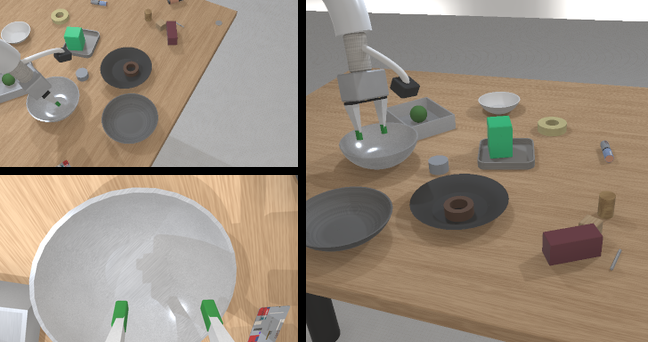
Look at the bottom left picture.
distance left right from fingers to the card (metres)? 0.171 right
Please estimate how far the card lies ahead of the gripper tips along its pointing axis. Use metres. Digits only. 0.065
